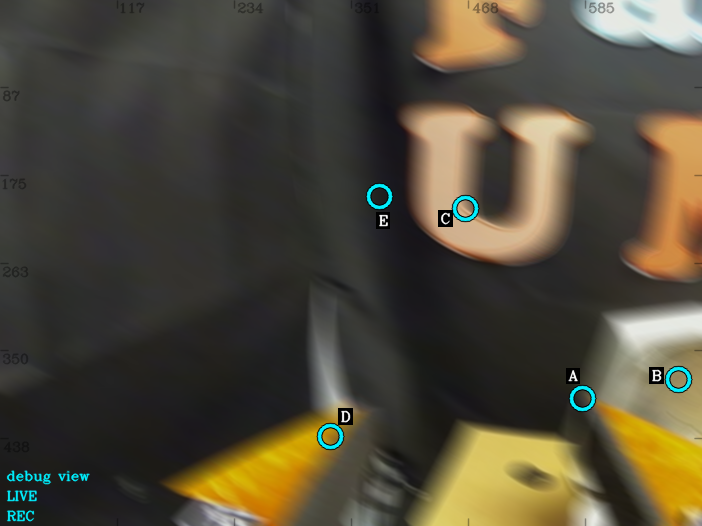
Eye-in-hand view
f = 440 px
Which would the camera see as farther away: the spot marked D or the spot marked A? The spot marked A
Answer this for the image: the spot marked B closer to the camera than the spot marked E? Yep
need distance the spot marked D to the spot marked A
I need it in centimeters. 73.9cm
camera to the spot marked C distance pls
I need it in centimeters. 73.5cm
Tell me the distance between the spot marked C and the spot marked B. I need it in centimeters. 50.9cm
